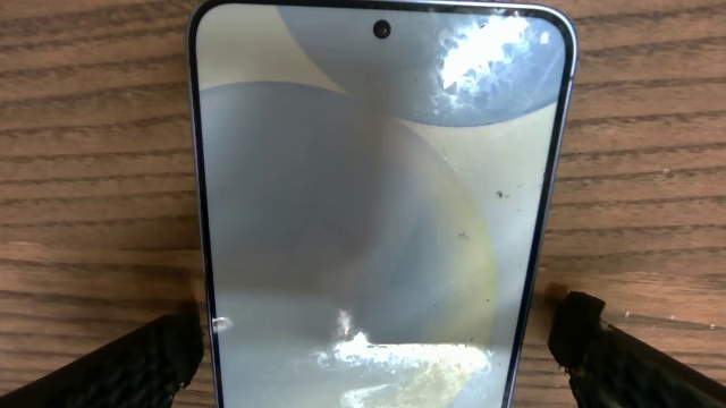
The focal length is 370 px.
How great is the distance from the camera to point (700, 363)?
102mm

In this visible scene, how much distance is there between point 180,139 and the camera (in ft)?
0.273

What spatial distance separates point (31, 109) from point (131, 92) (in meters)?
0.023

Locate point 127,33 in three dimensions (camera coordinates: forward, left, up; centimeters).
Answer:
(7.7, 5.0, 3.6)

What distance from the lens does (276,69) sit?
7.2cm

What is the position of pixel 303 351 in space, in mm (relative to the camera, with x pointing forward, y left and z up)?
(92, 15, -37)

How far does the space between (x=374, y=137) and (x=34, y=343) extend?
107 mm

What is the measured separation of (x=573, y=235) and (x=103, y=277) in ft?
0.388

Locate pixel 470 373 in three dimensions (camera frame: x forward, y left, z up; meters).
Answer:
(0.093, -0.027, -0.043)

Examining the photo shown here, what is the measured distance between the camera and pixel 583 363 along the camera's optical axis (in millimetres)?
85

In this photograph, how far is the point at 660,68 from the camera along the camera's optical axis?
0.261 feet

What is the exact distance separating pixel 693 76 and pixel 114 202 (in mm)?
135

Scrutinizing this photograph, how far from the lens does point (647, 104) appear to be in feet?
0.268

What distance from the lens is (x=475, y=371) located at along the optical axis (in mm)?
93

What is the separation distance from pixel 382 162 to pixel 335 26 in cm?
2.8

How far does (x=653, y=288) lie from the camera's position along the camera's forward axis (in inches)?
3.73

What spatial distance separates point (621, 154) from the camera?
0.278ft
